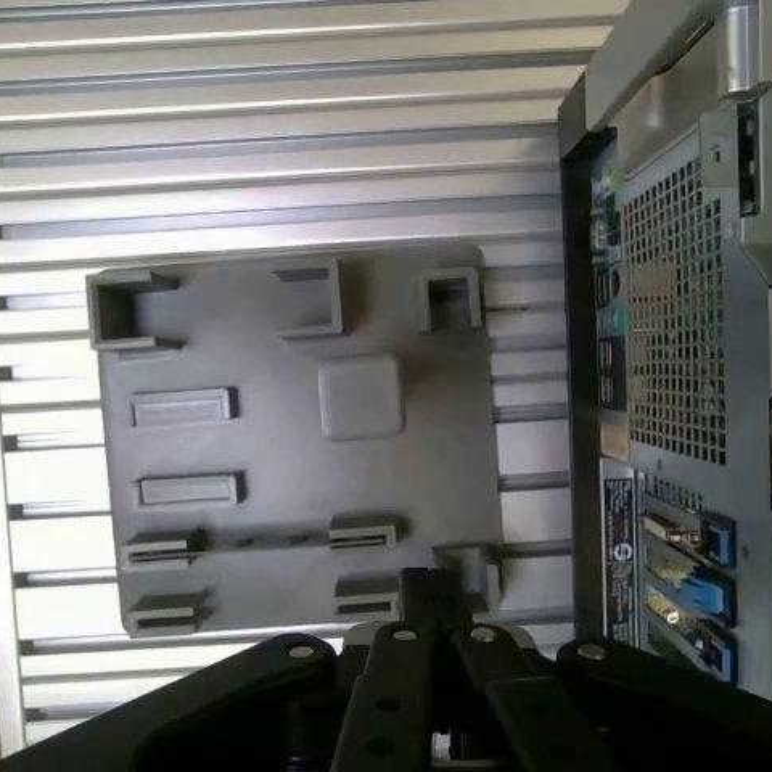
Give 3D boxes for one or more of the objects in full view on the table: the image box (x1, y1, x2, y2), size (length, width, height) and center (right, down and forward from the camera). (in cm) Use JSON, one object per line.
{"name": "gray plastic tray", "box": [88, 244, 500, 635], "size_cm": [21.5, 20.2, 14.7], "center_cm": [-4.7, 3.1, 28.8]}

